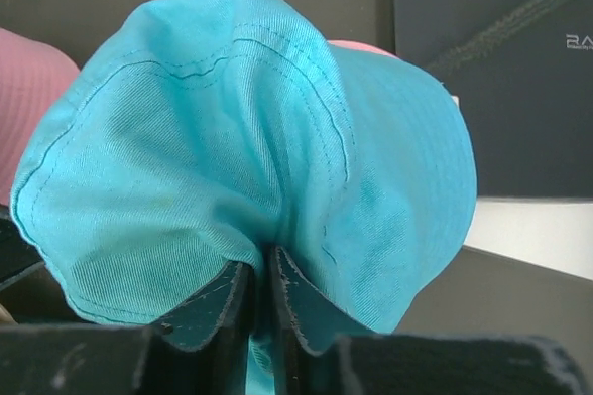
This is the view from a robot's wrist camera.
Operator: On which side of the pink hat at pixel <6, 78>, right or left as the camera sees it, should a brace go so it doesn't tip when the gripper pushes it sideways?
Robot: Left
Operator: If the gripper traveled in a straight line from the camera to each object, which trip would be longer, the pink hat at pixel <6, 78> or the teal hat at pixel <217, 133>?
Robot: The pink hat
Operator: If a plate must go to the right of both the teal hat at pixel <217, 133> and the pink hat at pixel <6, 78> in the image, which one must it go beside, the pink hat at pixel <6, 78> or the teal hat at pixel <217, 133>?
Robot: The teal hat
